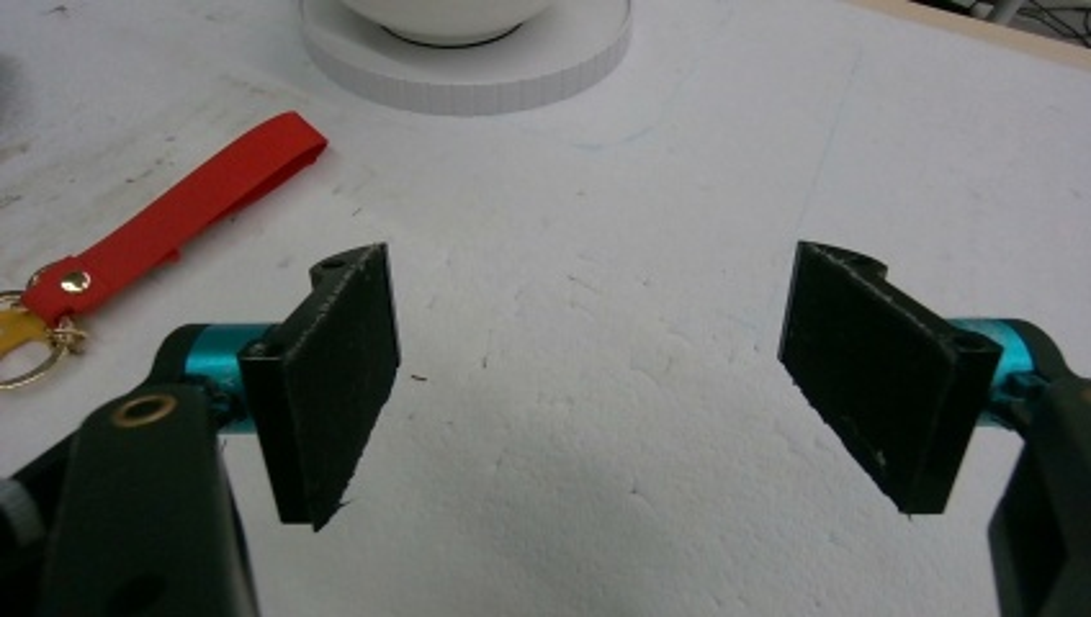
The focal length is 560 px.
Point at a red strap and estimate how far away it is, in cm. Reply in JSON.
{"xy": [281, 145], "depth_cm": 20.3}
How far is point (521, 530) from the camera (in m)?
0.144
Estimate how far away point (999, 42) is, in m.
0.305
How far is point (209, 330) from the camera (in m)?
0.086
